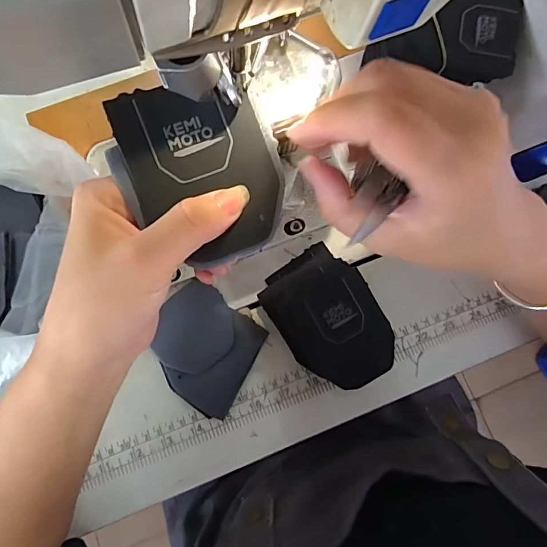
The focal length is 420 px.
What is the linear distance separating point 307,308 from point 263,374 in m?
0.07

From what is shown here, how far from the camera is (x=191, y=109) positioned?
191mm

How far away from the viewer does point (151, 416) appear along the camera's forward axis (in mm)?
342

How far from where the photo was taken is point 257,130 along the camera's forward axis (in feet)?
0.63

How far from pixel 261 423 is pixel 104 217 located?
225mm

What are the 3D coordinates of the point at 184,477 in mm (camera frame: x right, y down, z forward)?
(-70, 160, 327)

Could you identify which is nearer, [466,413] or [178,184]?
[178,184]

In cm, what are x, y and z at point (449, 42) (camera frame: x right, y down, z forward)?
(13.3, -17.5, 32.5)

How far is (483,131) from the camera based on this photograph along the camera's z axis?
15.8 centimetres

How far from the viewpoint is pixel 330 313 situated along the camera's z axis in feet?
1.04

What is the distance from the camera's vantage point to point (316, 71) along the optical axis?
0.20 m

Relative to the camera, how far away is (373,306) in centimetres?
32.0

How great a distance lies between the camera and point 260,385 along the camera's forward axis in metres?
0.35

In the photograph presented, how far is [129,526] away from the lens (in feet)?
3.27

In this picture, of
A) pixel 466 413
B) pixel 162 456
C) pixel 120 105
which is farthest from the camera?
pixel 466 413

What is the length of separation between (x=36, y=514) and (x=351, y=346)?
0.739 feet

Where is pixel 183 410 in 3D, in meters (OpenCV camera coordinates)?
(-0.073, 0.112, 0.341)

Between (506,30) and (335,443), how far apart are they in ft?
1.32

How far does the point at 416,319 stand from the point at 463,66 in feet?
0.66

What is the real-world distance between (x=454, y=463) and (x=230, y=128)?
0.27 meters

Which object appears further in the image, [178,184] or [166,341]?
[166,341]

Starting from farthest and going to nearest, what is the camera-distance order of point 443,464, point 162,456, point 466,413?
1. point 466,413
2. point 162,456
3. point 443,464
